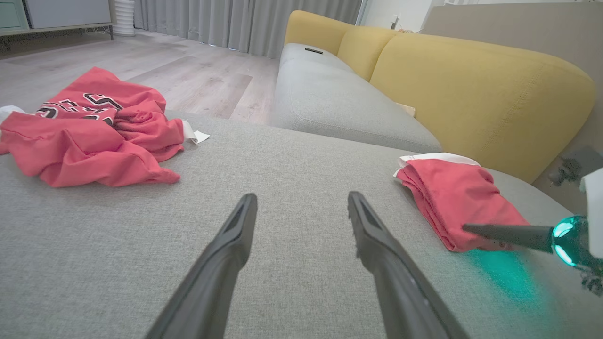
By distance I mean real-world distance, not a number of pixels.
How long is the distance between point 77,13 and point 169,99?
1433 millimetres

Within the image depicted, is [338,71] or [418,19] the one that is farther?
[418,19]

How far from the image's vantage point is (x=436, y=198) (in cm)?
29.2

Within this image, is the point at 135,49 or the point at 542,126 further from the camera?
the point at 135,49

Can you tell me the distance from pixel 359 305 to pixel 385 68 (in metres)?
1.56

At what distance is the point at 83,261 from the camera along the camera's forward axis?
6.84 inches

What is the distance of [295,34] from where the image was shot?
8.556 feet

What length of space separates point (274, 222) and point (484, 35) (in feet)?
4.91

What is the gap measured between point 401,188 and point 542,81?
62.5cm

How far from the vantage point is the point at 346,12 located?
3251 millimetres

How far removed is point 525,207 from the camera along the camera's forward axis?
42.0cm

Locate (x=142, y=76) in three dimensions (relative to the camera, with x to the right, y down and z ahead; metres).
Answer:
(-1.136, -0.744, 1.613)

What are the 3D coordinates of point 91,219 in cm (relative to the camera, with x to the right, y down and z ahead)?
(-19.1, 3.6, 20.2)

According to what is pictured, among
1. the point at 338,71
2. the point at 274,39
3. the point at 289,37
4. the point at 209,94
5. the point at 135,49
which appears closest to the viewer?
the point at 338,71

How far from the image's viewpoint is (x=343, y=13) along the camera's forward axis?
3.25m

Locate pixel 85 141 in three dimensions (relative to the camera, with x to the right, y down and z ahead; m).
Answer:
(-0.214, -0.038, 0.219)

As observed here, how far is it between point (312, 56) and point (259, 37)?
2202 mm

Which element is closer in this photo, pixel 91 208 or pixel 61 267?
pixel 61 267

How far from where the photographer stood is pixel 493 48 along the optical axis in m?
0.76

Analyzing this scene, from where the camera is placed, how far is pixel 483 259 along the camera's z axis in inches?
10.75

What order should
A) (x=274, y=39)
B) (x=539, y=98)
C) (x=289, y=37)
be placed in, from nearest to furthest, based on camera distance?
(x=539, y=98), (x=289, y=37), (x=274, y=39)

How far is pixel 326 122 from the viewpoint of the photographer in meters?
0.68

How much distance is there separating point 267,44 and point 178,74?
2.05 meters
